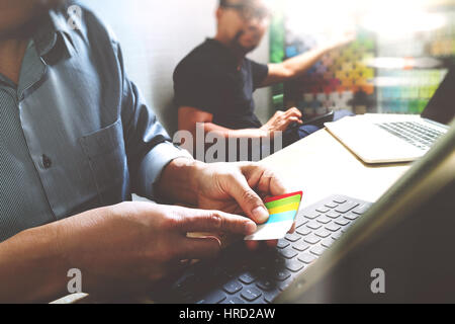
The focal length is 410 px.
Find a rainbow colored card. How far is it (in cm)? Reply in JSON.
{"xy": [278, 217], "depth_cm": 45.3}
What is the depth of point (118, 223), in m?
0.391
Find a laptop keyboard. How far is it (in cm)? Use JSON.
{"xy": [265, 262], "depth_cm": 40.2}
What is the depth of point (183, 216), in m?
0.402
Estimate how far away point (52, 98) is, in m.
0.602
